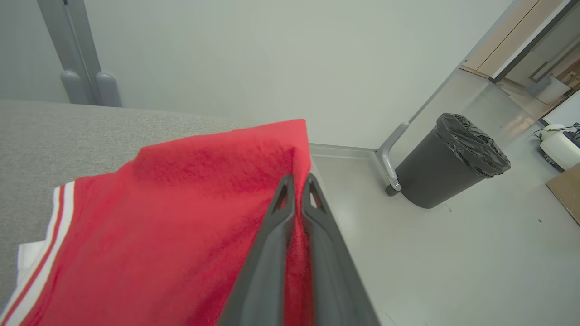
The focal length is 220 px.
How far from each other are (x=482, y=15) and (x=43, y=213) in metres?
0.954

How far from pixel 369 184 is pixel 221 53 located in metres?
0.752

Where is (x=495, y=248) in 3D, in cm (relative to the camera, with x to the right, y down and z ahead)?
(89.3, 37.5, 94.2)

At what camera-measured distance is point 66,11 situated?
399 mm

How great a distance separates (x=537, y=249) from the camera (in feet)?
3.352

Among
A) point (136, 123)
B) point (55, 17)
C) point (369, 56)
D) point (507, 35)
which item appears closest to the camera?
point (136, 123)

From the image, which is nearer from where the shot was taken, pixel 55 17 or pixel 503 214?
pixel 55 17

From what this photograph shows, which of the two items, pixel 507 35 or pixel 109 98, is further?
pixel 507 35

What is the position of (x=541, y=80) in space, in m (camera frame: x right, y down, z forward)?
(3.827, -1.249, 3.221)

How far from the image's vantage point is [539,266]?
95.3 cm

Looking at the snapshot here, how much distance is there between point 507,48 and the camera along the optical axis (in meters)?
2.647

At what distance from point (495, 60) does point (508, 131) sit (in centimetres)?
146.2

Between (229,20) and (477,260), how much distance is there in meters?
1.188

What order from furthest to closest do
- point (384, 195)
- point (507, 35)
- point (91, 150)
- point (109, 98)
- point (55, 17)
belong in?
1. point (507, 35)
2. point (384, 195)
3. point (109, 98)
4. point (55, 17)
5. point (91, 150)

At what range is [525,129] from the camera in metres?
2.140

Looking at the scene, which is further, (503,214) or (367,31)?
(503,214)

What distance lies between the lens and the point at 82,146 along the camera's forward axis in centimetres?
24.4

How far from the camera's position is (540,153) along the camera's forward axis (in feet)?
6.106

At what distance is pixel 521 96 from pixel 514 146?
214.1 cm

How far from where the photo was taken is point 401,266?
2.489 ft

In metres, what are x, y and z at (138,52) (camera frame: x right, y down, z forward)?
(-0.340, -0.245, 0.488)

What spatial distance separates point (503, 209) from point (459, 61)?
3.055ft

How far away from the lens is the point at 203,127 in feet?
1.107
